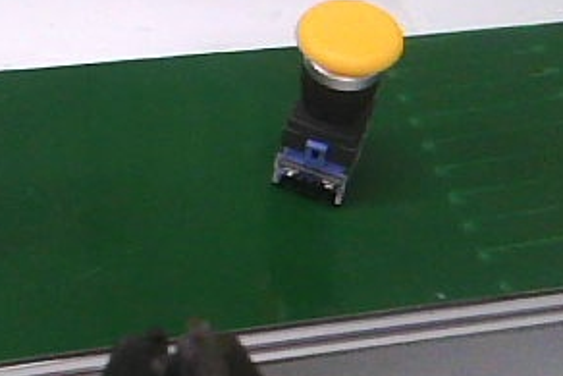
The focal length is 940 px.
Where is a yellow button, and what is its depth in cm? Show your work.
Location: (351, 39)
Edge pixels: (297, 39), (403, 39)
Size in pixels = 403 - 297 = 106 px
Physical size ≈ 3.6 cm
Distance = focal length · physical size / size in pixels = 940 · 3.6 / 106 = 31.9 cm
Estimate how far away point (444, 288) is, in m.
0.348
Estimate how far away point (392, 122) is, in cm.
40.5
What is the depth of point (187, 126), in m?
0.401
